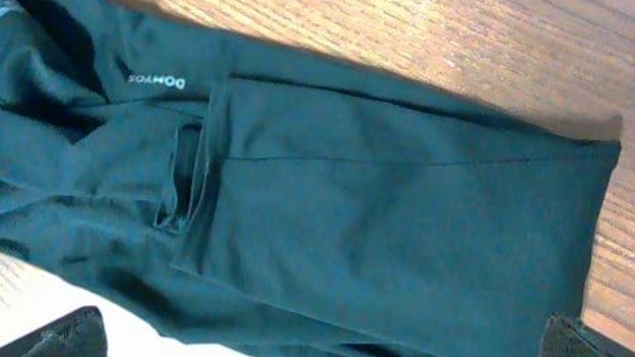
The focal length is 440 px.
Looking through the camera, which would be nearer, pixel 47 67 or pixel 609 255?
pixel 609 255

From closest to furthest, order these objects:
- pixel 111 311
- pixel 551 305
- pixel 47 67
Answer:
pixel 551 305
pixel 47 67
pixel 111 311

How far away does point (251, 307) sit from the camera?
0.29 meters

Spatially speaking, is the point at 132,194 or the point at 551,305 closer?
the point at 551,305

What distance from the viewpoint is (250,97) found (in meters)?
0.30

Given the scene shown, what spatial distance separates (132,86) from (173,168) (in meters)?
0.07

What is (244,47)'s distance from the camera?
302 millimetres

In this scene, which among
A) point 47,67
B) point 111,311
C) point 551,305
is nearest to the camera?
point 551,305

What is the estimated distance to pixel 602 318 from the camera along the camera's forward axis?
25.8 cm

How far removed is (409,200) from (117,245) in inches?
8.14

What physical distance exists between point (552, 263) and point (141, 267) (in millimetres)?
268

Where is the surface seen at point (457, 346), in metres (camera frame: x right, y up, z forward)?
(0.084, -0.101, 0.263)

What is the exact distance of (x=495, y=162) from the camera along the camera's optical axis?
0.27m

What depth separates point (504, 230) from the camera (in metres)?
0.26

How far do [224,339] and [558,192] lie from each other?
9.02 inches

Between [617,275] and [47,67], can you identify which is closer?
[617,275]

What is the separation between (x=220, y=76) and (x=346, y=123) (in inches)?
3.70

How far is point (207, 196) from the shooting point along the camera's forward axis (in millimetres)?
295

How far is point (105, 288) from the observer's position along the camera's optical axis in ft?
1.02

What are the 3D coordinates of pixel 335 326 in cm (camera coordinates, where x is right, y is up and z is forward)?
(1.2, -9.4, 28.0)

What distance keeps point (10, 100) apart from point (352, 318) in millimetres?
279

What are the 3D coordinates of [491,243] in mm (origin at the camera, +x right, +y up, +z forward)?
(105, -39, 264)

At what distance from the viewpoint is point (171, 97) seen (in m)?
0.31
